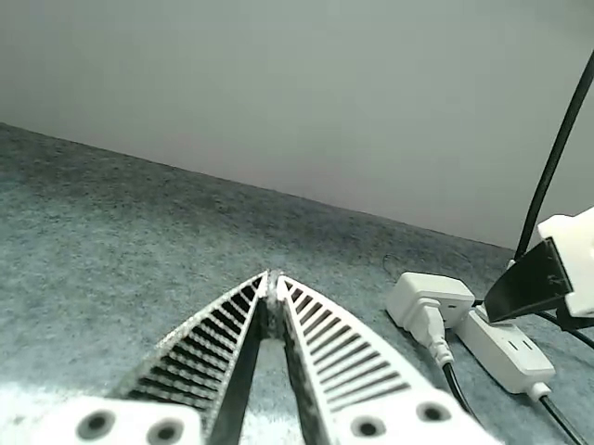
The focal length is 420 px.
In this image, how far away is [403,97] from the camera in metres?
0.35

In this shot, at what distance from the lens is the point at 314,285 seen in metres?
0.26

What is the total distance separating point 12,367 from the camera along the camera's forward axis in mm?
150

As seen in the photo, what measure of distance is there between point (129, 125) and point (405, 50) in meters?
0.23

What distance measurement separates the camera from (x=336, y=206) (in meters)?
0.39

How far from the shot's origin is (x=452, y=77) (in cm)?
34.5

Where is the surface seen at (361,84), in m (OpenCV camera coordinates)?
(0.052, -0.112, 0.338)

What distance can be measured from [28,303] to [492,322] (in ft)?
0.76

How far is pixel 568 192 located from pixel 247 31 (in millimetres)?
337

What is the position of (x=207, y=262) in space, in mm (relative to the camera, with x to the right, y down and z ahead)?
(-52, 23, 245)

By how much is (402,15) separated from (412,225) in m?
0.18

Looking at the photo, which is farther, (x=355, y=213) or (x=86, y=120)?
(x=355, y=213)

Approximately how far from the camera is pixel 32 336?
164 millimetres

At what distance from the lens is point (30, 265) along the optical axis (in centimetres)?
19.7

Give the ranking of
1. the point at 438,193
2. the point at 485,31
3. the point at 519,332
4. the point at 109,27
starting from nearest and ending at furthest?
the point at 519,332 < the point at 109,27 < the point at 485,31 < the point at 438,193

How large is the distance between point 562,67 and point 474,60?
80mm

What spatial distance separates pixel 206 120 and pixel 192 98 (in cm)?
2.0

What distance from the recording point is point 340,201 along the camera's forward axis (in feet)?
1.27

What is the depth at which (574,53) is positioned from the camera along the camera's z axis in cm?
34.8

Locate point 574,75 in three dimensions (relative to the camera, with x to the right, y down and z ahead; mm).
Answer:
(237, -126, 357)

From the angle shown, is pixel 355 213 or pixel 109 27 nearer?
pixel 109 27

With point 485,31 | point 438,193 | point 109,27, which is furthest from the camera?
point 438,193

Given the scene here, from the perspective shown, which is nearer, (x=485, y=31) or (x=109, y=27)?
(x=109, y=27)
